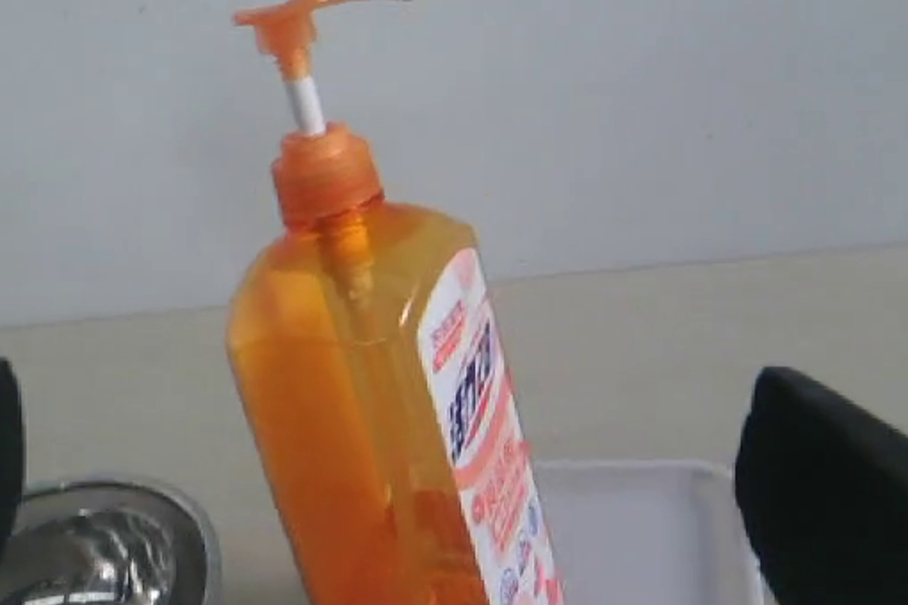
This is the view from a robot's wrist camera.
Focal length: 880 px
forward gap from the jaw tips along the approach axis to the bowl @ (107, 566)	9 inches
fingertips to the bottle	6 inches
Image vertical correction to aim the fingers at the bowl	down
vertical end effector jog to the tray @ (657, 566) in wrist frame	9 inches down
lateral correction for the tray	5 inches to the right
